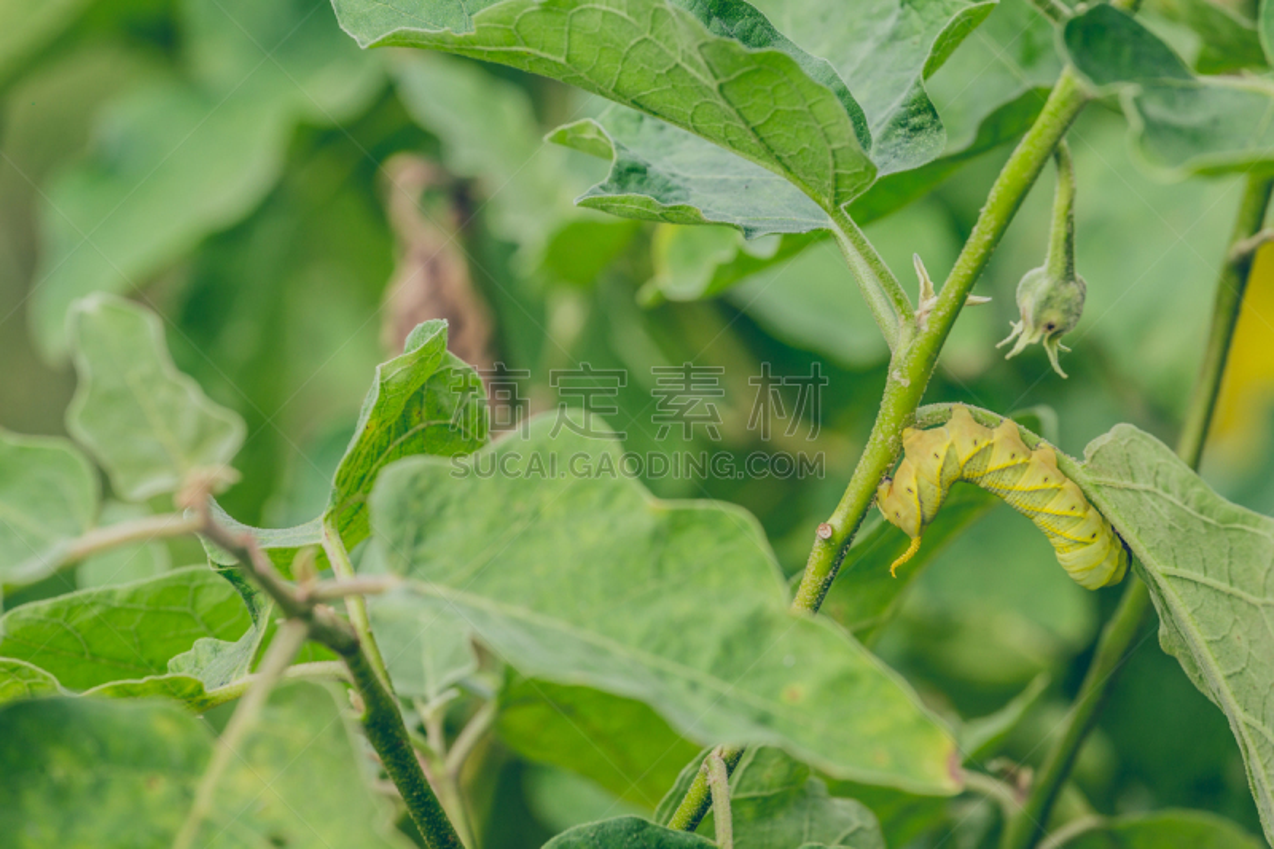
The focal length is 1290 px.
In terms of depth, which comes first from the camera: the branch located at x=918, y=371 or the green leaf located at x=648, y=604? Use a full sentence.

In the comparison between the branch located at x=918, y=371 and the green leaf located at x=648, y=604, the closer to the camera is the green leaf.

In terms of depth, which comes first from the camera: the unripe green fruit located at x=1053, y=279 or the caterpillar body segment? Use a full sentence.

In the comparison between the unripe green fruit located at x=1053, y=279 and the caterpillar body segment, the closer to the camera is the unripe green fruit.

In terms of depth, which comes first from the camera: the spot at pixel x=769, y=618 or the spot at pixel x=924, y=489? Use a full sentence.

In the comparison between the spot at pixel x=769, y=618 and the spot at pixel x=924, y=489, the closer to the camera is the spot at pixel x=769, y=618.

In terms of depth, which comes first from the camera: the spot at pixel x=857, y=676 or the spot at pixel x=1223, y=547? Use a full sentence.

In the comparison between the spot at pixel x=857, y=676 and the spot at pixel x=1223, y=547, the closer to the camera is the spot at pixel x=857, y=676.

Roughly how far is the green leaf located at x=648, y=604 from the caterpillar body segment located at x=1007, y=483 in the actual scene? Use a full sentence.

Taking depth into account, the green leaf located at x=648, y=604 and the caterpillar body segment located at x=1007, y=483 are 15.7 cm apart.

